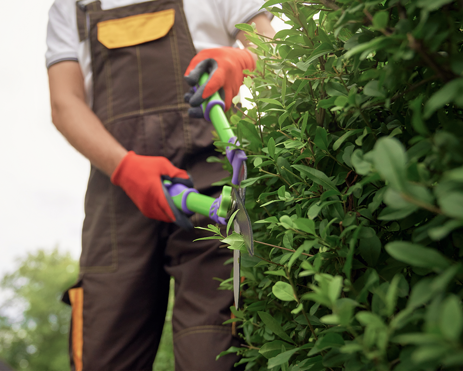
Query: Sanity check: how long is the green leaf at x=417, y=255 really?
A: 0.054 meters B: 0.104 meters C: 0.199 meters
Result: A
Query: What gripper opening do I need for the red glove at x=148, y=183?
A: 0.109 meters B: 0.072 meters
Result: A
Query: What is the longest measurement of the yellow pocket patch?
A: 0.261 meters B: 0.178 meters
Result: B
